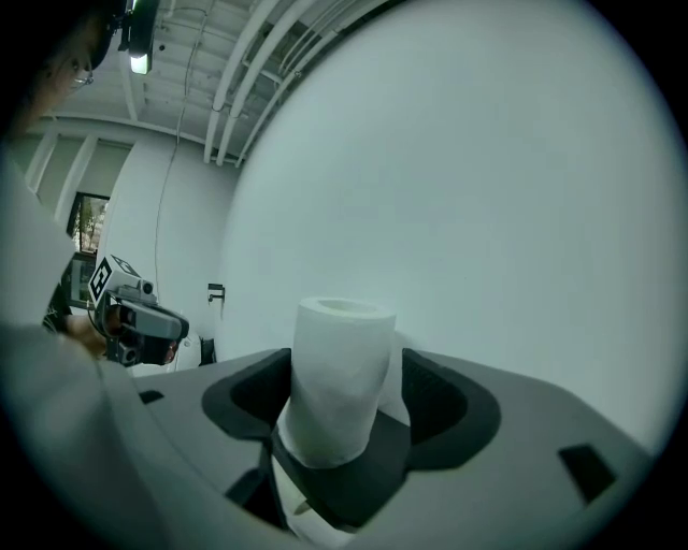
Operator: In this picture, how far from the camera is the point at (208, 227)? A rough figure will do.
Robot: 154 centimetres.
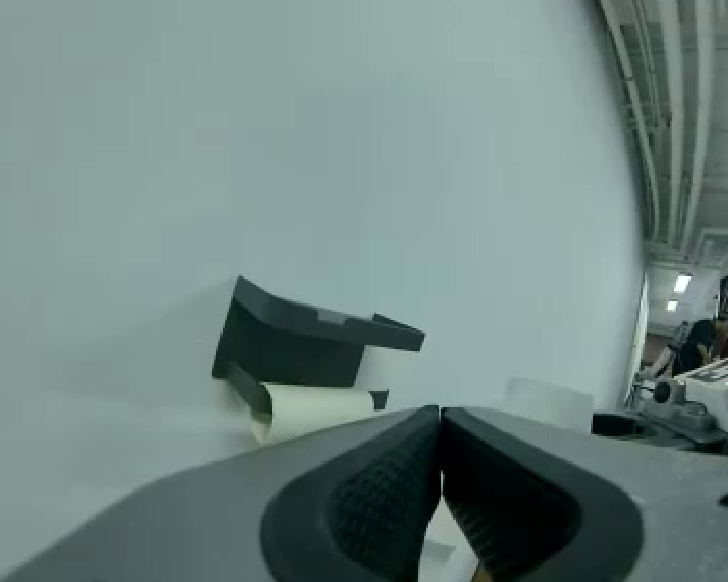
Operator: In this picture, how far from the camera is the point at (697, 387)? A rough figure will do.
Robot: 15 centimetres.
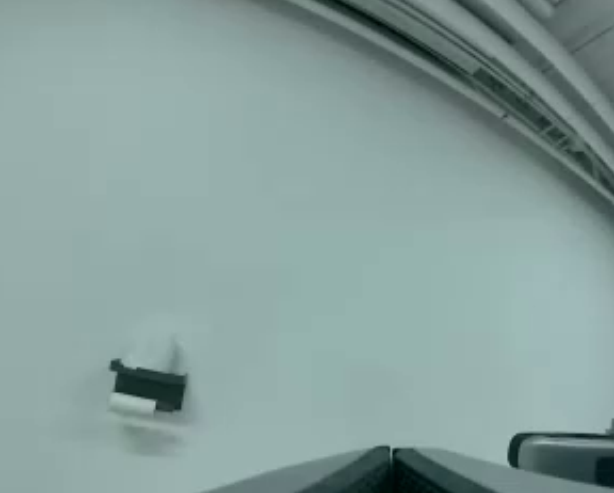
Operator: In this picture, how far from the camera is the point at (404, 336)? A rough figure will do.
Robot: 98 centimetres.
